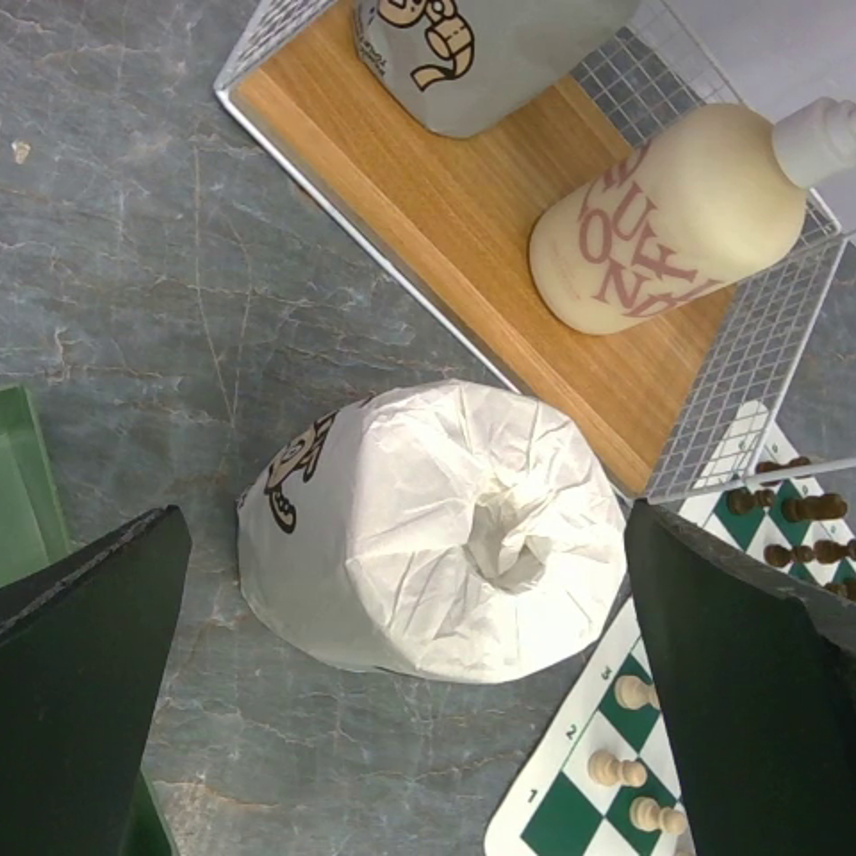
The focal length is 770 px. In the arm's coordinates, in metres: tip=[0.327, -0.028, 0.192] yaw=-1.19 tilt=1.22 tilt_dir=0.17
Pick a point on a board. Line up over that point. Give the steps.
Board: pixel (562, 815)
Where the gripper would land: (175, 589)
Offset right in the picture ≈ 0.192 m
Offset up in the picture ≈ -0.099 m
Picture right, in the arm's axes = (cos(yaw), sin(yaw)) = (cos(-1.19), sin(-1.19)) = (0.372, -0.928)
Picture up, in the arm's axes = (-sin(yaw), cos(yaw)) = (0.928, 0.372)
Move = offset right * picture right + offset up * picture up = 0.192 * (0.372, -0.928) + (-0.099) * (0.928, 0.372) = (-0.020, -0.215) m
Target = tip + move = (0.327, -0.028) + (-0.020, -0.215) = (0.307, -0.243) m
Length of the move = sqrt((-0.020)^2 + (-0.215)^2) = 0.216 m
Lined up already (within 0.02 m)? 0.216 >= 0.02, so no
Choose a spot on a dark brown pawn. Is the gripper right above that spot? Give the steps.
Dark brown pawn: pixel (826, 507)
Where the gripper would land: (175, 589)
Offset right in the picture ≈ 0.387 m
Offset up in the picture ≈ 0.063 m
Picture right, in the arm's axes = (cos(yaw), sin(yaw)) = (cos(-1.19), sin(-1.19)) = (0.372, -0.928)
Picture up, in the arm's axes = (-sin(yaw), cos(yaw)) = (0.928, 0.372)
Move = offset right * picture right + offset up * picture up = 0.387 * (0.372, -0.928) + 0.063 * (0.928, 0.372) = (0.202, -0.336) m
Target = tip + move = (0.327, -0.028) + (0.202, -0.336) = (0.529, -0.364) m
Length of the move = sqrt(0.202^2 + (-0.336)^2) = 0.392 m
Lined up (within 0.02 m)? 0.392 >= 0.02, so no
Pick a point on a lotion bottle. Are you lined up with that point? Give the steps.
Lotion bottle: pixel (683, 222)
Where the gripper would land: (175, 589)
Offset right in the picture ≈ 0.171 m
Offset up in the picture ≈ 0.151 m
Picture right, in the arm's axes = (cos(yaw), sin(yaw)) = (cos(-1.19), sin(-1.19)) = (0.372, -0.928)
Picture up, in the arm's axes = (-sin(yaw), cos(yaw)) = (0.928, 0.372)
Move = offset right * picture right + offset up * picture up = 0.171 * (0.372, -0.928) + 0.151 * (0.928, 0.372) = (0.204, -0.103) m
Target = tip + move = (0.327, -0.028) + (0.204, -0.103) = (0.531, -0.131) m
Length of the move = sqrt(0.204^2 + (-0.103)^2) = 0.229 m
Lined up (within 0.02 m)? 0.229 >= 0.02, so no
